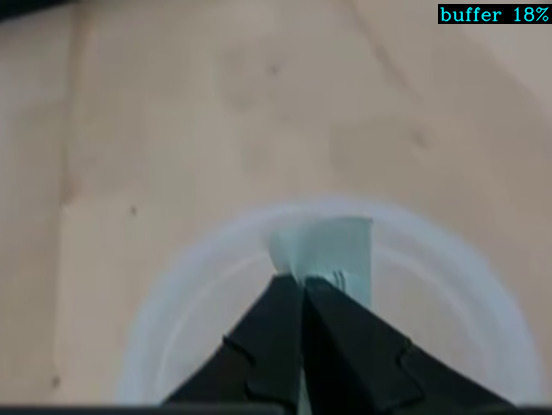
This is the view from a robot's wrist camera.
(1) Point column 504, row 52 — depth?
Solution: 264 mm
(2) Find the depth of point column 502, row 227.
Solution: 204 mm
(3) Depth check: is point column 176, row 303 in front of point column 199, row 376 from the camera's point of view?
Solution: nope
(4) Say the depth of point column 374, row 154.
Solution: 236 mm
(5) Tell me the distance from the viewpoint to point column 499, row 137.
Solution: 231 mm
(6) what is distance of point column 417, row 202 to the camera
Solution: 216 mm
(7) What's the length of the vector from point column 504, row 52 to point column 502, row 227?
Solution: 106 mm
